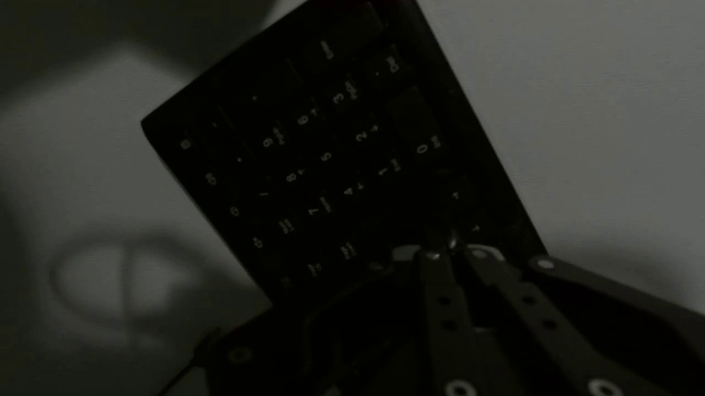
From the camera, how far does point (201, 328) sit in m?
0.271

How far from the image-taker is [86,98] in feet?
0.715

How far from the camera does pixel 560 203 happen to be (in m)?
0.196

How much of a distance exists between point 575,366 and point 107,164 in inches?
9.71

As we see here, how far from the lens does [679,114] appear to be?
0.172 m

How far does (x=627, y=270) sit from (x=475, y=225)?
0.280 ft

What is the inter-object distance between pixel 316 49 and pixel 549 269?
0.400ft

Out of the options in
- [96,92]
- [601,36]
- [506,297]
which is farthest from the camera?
[96,92]

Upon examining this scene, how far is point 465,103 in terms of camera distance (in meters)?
0.173

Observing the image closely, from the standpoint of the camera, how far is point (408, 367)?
0.083 metres

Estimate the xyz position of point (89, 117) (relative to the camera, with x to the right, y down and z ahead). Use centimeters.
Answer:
(-14.6, -4.5, 22.2)

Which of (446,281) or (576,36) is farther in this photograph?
(576,36)

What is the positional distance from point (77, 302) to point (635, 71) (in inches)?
13.89

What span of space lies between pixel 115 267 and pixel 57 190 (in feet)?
0.191

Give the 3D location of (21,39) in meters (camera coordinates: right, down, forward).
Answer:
(-0.174, -0.084, 0.211)

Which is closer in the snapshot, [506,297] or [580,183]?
[506,297]

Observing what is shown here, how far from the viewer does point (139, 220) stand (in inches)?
9.61

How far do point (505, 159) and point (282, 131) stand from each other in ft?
0.345

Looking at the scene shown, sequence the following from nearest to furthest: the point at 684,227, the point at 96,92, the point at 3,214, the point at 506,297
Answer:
the point at 506,297
the point at 684,227
the point at 96,92
the point at 3,214

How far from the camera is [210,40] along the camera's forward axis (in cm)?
19.4

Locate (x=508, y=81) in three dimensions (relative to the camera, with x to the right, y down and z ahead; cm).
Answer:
(6.7, -5.2, 17.8)

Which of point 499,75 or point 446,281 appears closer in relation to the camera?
point 446,281

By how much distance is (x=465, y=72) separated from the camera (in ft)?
0.591
